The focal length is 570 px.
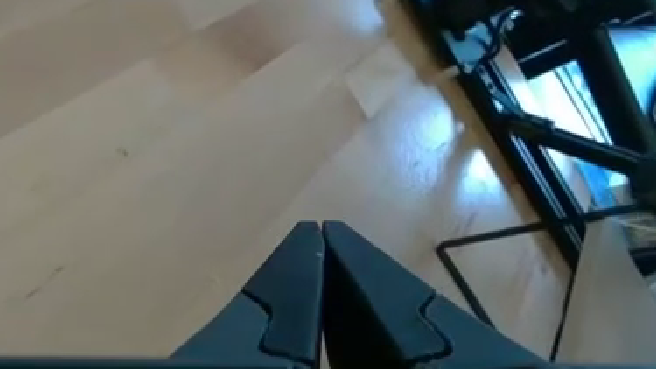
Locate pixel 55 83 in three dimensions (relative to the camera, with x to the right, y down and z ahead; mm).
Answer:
(-157, -58, 308)

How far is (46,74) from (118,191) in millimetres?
79

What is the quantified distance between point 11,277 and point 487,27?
0.578 meters

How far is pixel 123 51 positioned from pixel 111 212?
0.107 metres

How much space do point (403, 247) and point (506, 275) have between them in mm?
170

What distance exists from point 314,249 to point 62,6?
0.306m

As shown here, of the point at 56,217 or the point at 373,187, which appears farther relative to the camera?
the point at 373,187

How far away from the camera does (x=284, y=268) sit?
83mm

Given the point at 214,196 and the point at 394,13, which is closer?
the point at 214,196

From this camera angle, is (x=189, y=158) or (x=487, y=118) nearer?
(x=189, y=158)

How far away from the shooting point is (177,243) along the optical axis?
341 millimetres

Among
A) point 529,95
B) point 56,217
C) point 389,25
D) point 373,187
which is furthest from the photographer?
point 529,95

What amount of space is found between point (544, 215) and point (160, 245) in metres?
0.527

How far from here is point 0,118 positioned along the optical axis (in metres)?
0.281

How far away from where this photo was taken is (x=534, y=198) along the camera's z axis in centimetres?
71.4

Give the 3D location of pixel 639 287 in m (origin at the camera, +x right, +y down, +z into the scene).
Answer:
(0.227, 0.075, 0.447)

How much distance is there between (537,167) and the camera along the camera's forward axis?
28.72 inches

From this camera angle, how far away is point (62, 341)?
0.276m

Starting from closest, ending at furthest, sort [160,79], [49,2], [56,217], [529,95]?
[56,217] < [49,2] < [160,79] < [529,95]

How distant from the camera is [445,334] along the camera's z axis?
66 mm

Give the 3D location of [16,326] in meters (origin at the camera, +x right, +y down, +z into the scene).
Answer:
(-0.151, 0.069, 0.263)

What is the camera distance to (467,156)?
636 millimetres

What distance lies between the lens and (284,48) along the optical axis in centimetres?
46.3
